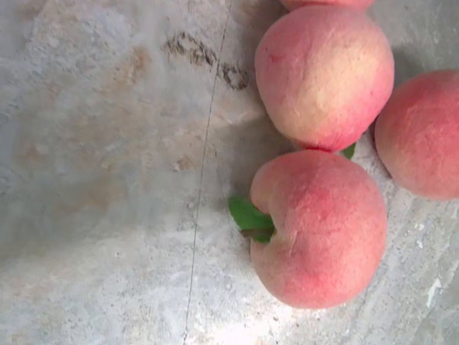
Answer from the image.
Width of the peach at pixel <325, 64> please. Roughly is fine. Write numbers in words.
Seventy-four millimetres
